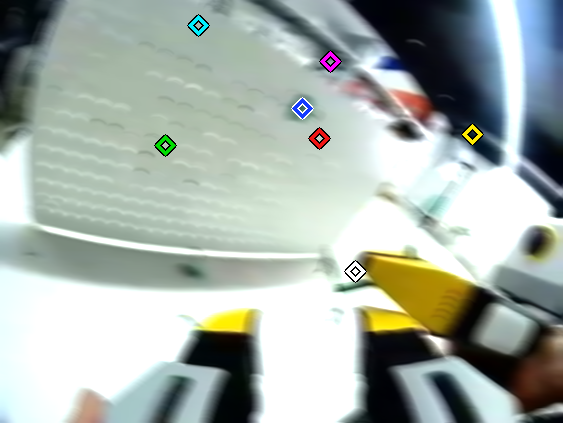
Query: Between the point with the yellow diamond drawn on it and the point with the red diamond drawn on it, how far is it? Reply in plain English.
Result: roughly 216.6in
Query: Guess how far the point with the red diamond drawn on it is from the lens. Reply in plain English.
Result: Close to 15.2in.
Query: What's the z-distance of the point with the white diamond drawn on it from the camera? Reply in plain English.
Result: The camera is 27.5in from the point with the white diamond drawn on it.
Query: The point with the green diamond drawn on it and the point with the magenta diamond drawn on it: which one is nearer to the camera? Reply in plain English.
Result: I'd say the point with the green diamond drawn on it.
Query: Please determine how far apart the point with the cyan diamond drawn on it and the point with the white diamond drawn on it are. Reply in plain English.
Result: Around 27.9in.
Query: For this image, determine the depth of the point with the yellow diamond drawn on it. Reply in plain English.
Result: The point with the yellow diamond drawn on it sits about 150.9in away.
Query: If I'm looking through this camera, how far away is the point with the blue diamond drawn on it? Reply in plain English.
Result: Maybe 13.1in.
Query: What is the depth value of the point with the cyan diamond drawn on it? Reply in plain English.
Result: Roughly 7.8in.
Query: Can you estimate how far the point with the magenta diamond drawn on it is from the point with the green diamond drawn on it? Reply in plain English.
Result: 122.1in
